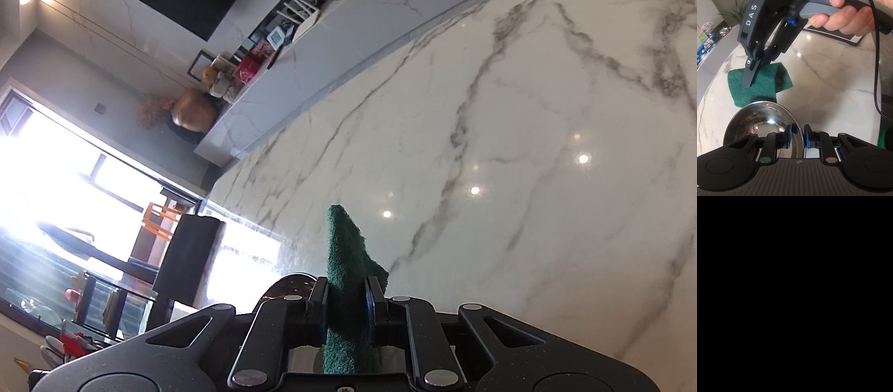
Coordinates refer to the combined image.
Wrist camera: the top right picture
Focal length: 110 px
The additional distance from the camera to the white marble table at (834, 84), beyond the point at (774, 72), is 3 in.
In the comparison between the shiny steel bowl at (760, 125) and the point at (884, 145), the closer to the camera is the shiny steel bowl at (760, 125).
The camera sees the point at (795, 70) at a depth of 11 in.
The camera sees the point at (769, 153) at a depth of 3 in.
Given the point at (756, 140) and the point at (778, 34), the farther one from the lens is the point at (778, 34).
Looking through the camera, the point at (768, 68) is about 6 in away.
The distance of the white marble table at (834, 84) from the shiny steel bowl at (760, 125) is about 6 in.
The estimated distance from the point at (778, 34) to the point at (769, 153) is 5 in.
